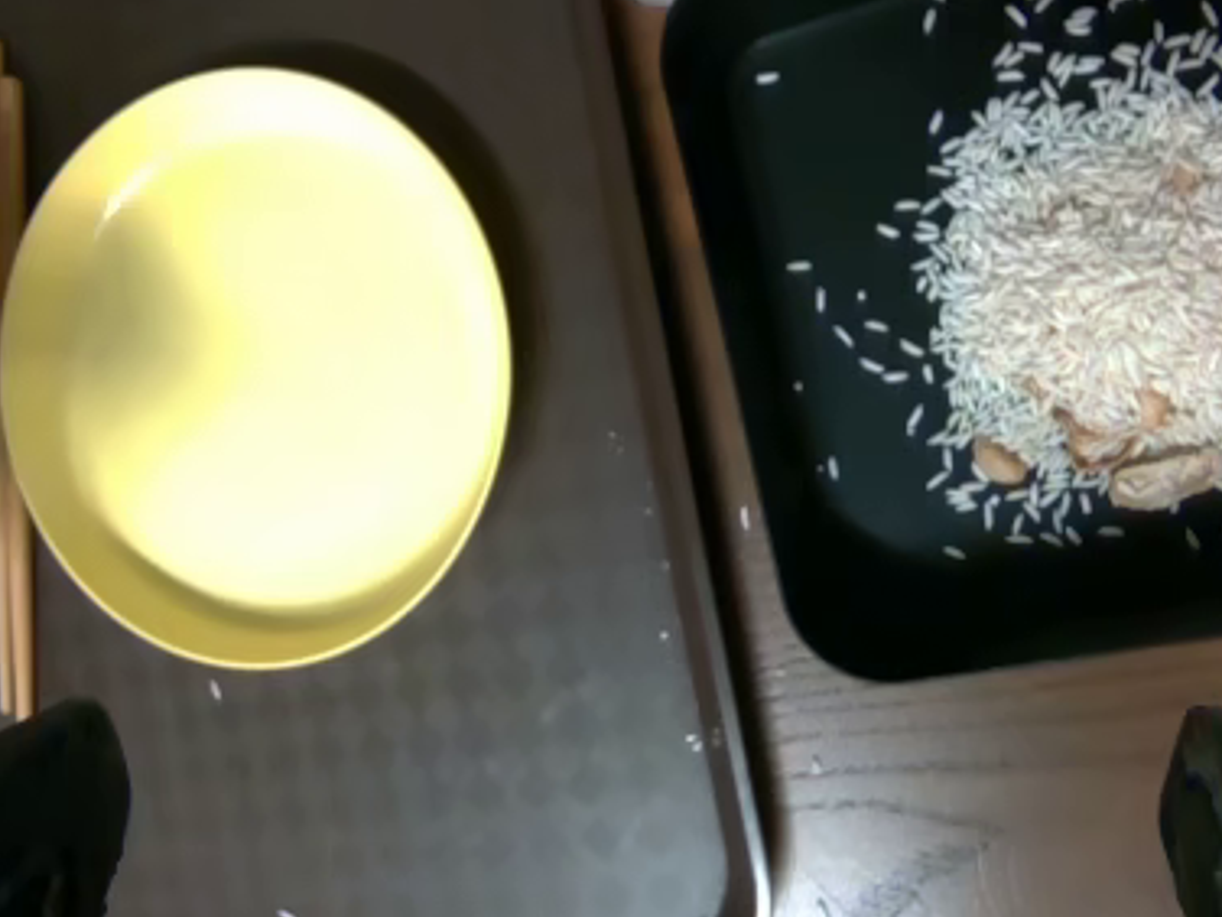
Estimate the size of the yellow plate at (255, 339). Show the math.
Real size ≈ 19.2 cm
Edge pixels: (255, 69), (255, 664)
Size in pixels = 664 - 69 = 595 px
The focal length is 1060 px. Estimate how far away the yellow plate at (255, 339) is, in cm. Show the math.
Depth = focal length * real size / size in pixels = 1060 * 19.2 / 595 = 34.2 cm
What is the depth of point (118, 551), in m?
0.362
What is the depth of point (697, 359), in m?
0.307
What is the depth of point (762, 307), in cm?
30.0
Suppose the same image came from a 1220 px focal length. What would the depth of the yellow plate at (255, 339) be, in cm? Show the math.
Depth = focal length * real size / size in pixels = 1220 * 19.2 / 595 = 39.4 cm
